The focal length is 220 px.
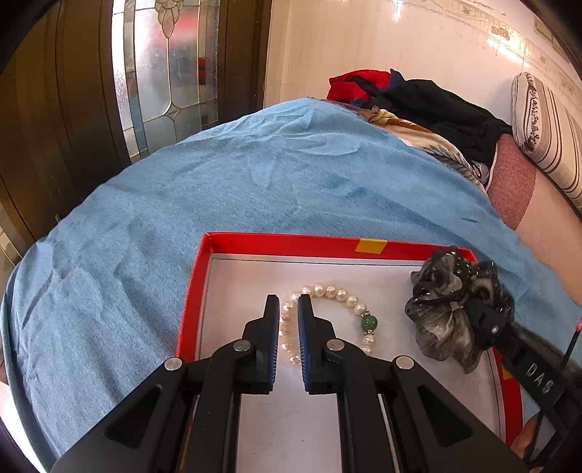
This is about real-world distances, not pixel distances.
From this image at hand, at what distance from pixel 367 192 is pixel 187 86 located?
670mm

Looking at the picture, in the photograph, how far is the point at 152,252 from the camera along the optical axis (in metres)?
0.174

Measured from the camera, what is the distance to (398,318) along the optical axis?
0.153m

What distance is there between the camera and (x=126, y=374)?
10.4cm

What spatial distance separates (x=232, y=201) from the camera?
232mm

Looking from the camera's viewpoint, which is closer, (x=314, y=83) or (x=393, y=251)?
(x=393, y=251)

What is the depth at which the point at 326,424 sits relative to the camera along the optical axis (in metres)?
0.103

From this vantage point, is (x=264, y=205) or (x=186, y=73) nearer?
(x=264, y=205)

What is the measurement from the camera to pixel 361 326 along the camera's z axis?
14.7 cm

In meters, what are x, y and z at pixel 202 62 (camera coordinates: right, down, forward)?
(-0.286, -0.598, 0.511)

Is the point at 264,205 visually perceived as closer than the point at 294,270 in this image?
No

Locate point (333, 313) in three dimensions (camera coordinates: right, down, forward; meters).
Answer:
(0.031, 0.049, 0.153)

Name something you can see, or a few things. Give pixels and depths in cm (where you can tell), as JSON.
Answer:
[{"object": "green bead", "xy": [368, 323], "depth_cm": 14.1}, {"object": "blue blanket", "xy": [182, 189], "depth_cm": 23.7}, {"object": "striped pillow", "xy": [546, 131]}, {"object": "leaded glass door", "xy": [164, 72]}, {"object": "red-rimmed box", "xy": [276, 242], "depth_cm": 16.9}, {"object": "pearl bracelet", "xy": [327, 320]}]

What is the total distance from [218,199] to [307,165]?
139 mm

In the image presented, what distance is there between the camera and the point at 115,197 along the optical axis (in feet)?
0.722

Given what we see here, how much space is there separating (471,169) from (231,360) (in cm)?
56.8

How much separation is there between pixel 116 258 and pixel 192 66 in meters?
0.690

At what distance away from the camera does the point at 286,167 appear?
11.45 inches
